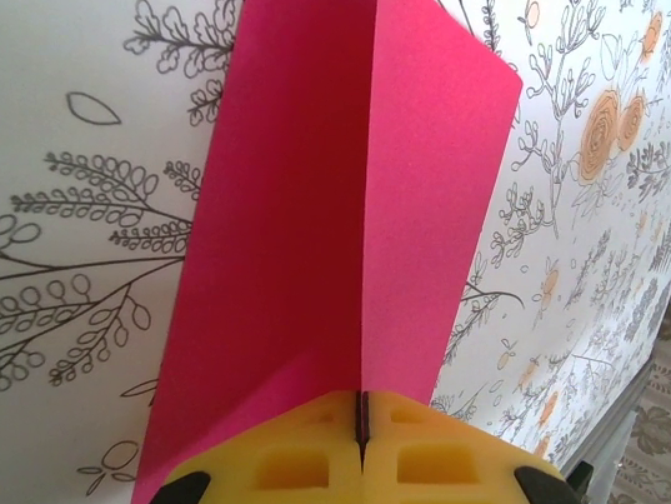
(1) Not the pixel distance, the real one: how far is the point at (511, 355) from the point at (542, 465) (centimeters)?
Solution: 15.3 centimetres
(2) Less than 80 centimetres between the lens and the point at (665, 458)? (Y/N)
Solution: Y
(3) What's the difference between how far the point at (511, 355) is and how far the point at (441, 70) is from the camera (centimeters)?
Solution: 9.8 centimetres
(4) Which object lies further away from the lens, the point at (128, 294) or the point at (250, 424)?
Solution: The point at (250, 424)
